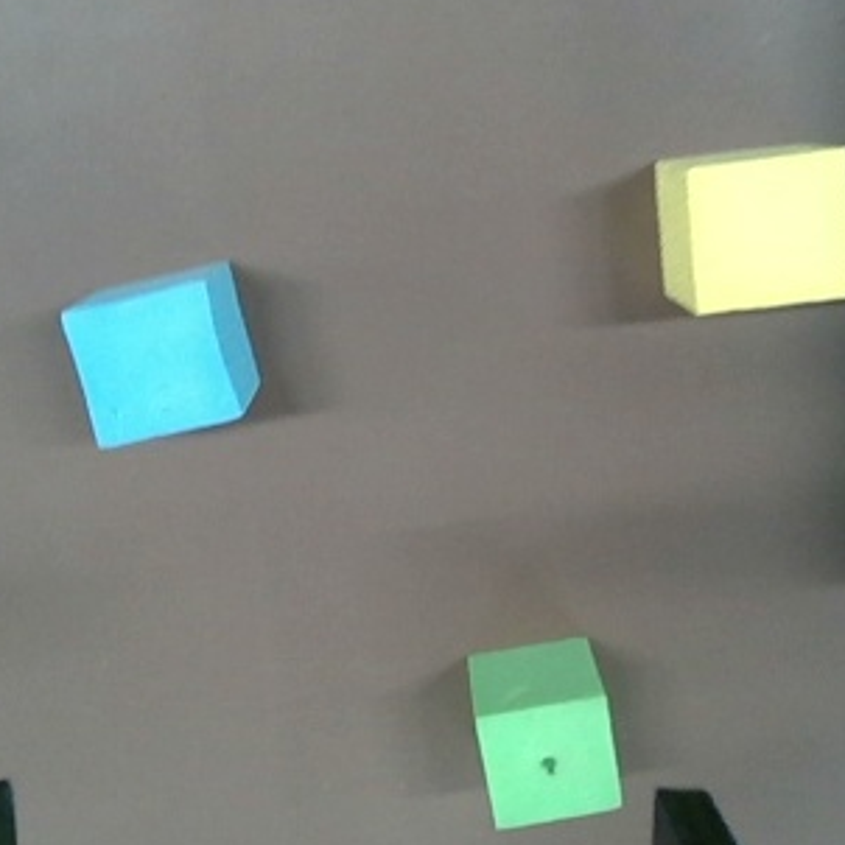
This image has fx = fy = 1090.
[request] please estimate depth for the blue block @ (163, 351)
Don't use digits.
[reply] Forty-four centimetres
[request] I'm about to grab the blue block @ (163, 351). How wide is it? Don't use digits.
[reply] Seven centimetres
